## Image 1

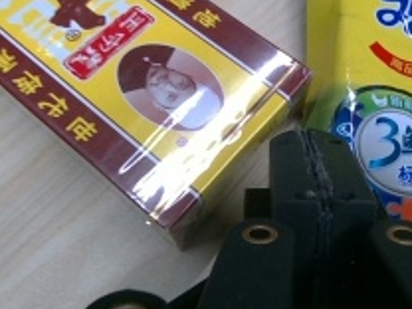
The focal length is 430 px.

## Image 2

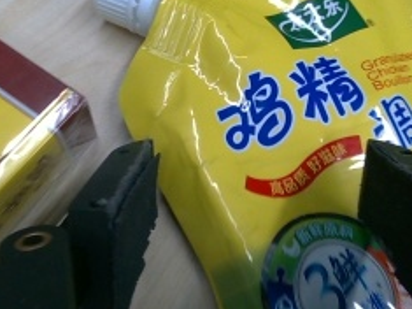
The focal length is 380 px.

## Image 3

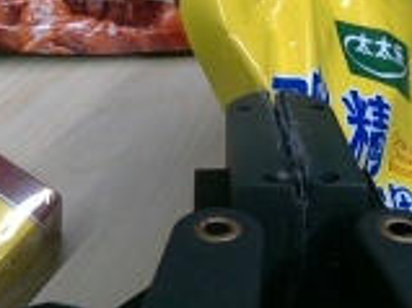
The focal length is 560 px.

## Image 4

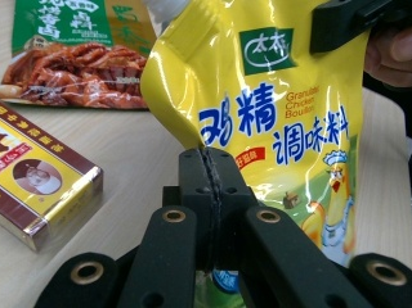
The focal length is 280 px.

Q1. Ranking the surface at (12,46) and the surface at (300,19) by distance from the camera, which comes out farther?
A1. The surface at (12,46) lies farther out.

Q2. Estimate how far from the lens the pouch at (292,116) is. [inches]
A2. Depth: 5.2 inches.

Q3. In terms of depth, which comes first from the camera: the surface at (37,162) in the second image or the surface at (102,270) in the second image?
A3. the surface at (102,270) in the second image

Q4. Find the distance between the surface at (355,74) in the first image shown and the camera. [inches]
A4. It's roughly 4.7 inches from the lens.

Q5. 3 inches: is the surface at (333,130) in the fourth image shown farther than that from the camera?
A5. Yes

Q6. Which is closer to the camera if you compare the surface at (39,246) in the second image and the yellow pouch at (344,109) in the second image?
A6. The surface at (39,246) in the second image is closer.

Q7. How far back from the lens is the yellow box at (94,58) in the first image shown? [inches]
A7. Somewhere near 4.9 inches.

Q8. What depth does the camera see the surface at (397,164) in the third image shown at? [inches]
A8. Roughly 5.9 inches from the viewpoint.

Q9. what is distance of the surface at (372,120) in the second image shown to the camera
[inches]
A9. I'd say 4.4 inches.

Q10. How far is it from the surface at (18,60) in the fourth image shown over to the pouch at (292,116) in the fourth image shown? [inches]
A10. approx 10.2 inches

